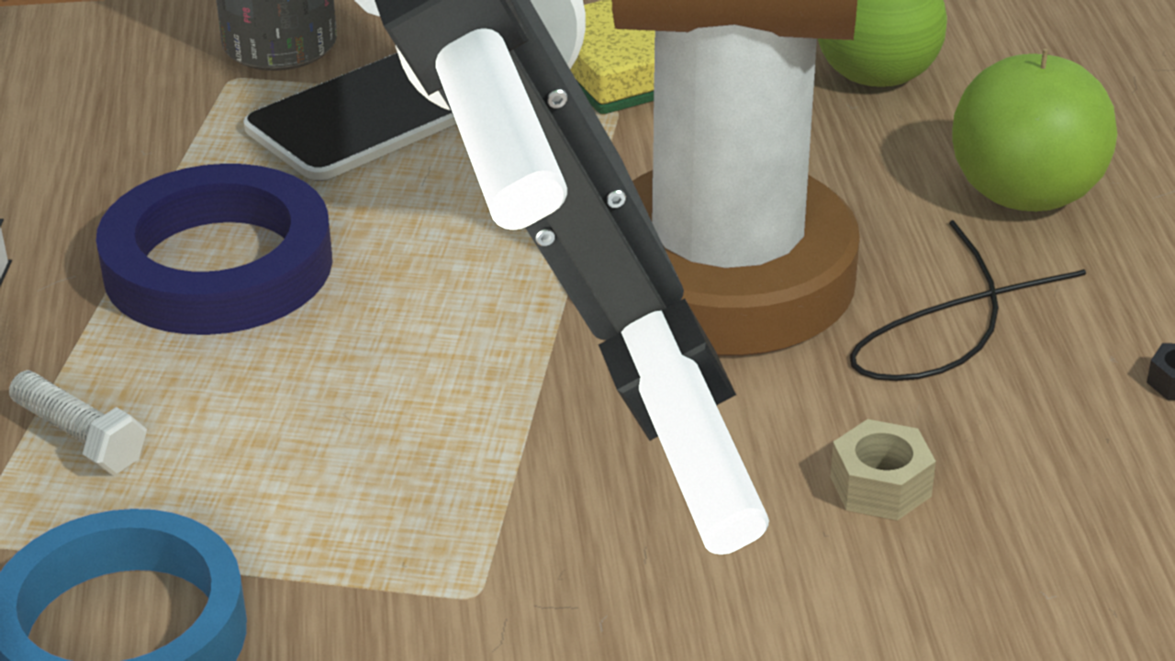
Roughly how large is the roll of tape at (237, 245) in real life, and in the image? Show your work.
Actual span ≈ 11.0 cm
Edge pixels: (101, 268), (328, 230)
Span in pixels = √((328 - 101)² + (268 - 230)²) = 230 px
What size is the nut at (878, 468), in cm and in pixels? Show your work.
Actual span ≈ 4.3 cm
Edge pixels: (832, 460), (933, 479)
Span in pixels = √((933 - 832)² + (479 - 460)²) = 103 px
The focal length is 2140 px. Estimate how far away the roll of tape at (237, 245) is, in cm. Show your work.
Depth = focal length × actual span / span in pixels = 2140 × 11.0 / 230 = 102.3 cm
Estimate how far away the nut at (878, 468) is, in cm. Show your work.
Depth = focal length × actual span / span in pixels = 2140 × 4.3 / 103 = 89.3 cm
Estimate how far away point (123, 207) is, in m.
1.062
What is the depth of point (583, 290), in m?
0.539
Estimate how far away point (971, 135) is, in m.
1.067
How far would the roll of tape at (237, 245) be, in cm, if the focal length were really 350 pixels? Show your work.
Depth = focal length × actual span / span in pixels = 350 × 11.0 / 230 = 16.7 cm
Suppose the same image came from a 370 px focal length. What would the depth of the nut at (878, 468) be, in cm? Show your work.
Depth = focal length × actual span / span in pixels = 370 × 4.3 / 103 = 15.4 cm
